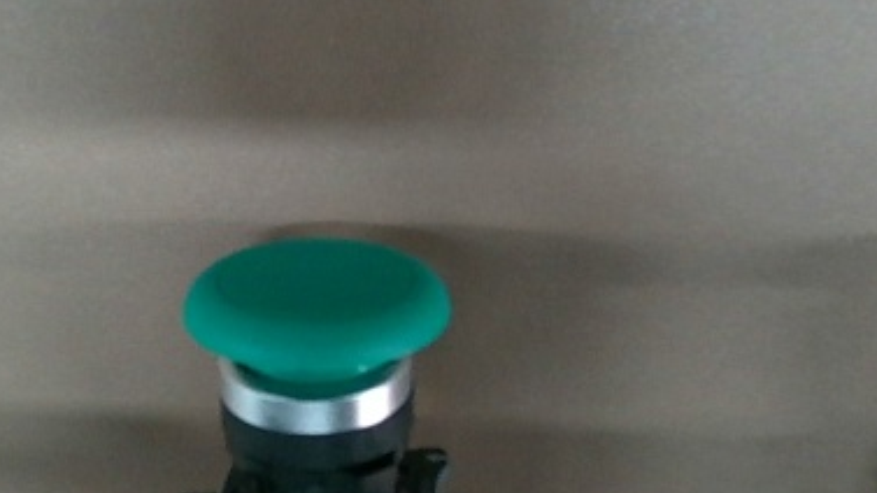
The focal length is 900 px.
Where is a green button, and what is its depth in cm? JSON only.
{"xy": [312, 315], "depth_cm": 12.7}
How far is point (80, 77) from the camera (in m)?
0.157
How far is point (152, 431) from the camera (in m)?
0.175
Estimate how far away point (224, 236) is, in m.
0.163
